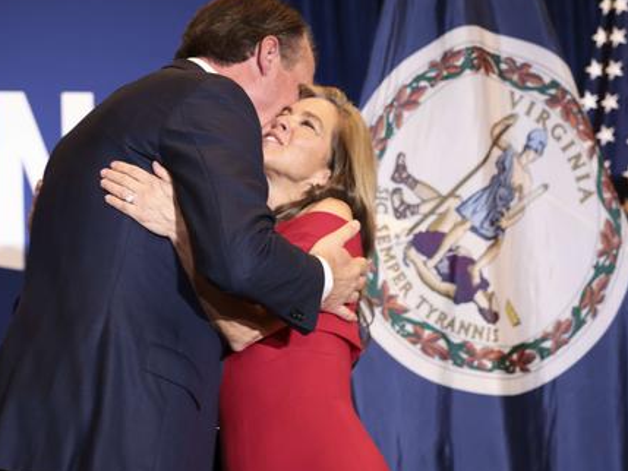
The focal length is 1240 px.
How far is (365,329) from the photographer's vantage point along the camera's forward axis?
3.37 m

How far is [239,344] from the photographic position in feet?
8.09

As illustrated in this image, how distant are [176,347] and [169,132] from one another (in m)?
0.36

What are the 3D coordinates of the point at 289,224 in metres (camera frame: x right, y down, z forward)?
(-0.06, -0.02, 2.74)

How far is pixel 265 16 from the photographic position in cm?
240

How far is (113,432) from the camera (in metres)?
1.98

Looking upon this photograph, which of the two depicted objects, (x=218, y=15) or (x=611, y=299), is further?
(x=611, y=299)

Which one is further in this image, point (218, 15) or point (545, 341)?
point (545, 341)

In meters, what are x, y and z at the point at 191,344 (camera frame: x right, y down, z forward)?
(-0.21, 0.19, 2.11)

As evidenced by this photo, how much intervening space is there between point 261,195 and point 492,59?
2.17 meters

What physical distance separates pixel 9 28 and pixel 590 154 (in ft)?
6.35

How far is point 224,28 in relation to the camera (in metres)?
2.36

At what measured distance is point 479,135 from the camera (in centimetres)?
401

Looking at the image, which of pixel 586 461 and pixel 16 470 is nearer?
pixel 16 470

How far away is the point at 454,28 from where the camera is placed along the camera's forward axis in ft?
13.3

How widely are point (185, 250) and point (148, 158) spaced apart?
173 mm

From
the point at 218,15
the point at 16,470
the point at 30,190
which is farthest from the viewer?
the point at 30,190

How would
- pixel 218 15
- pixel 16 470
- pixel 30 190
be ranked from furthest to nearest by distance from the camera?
pixel 30 190 > pixel 218 15 > pixel 16 470

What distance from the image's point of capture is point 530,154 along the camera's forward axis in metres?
4.01

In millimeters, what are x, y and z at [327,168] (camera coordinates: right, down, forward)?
(31, -157, 2929)

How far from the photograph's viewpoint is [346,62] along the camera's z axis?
4.32m

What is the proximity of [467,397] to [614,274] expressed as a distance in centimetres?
61

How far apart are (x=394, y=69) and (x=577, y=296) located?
3.07 feet
